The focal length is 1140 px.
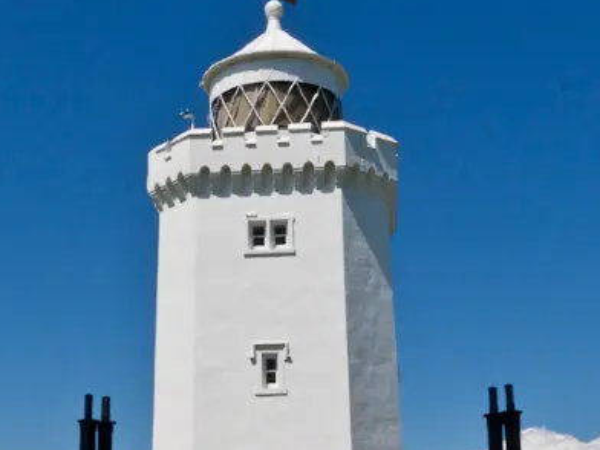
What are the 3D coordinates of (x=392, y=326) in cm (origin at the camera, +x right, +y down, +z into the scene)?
(265, 292, 3274)

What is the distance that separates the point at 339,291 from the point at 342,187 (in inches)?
122

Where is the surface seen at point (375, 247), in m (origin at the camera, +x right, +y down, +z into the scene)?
(2.19, 0.65, 33.22)

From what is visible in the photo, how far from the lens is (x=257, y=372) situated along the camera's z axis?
1231 inches

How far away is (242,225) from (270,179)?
5.05ft

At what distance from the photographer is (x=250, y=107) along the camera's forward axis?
34.4m

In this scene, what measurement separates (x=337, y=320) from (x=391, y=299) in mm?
2276

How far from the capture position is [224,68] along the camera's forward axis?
1389 inches

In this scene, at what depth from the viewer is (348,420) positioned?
101 feet

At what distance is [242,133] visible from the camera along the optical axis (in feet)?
109

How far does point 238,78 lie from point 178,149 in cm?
307

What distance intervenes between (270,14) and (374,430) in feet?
45.6

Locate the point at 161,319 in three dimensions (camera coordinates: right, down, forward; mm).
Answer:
(-4056, 2754, 33269)

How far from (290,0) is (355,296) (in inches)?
428

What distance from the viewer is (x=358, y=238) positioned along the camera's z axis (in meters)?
32.8

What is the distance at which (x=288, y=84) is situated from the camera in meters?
34.5

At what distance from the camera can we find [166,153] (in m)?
34.2

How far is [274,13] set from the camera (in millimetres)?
36819
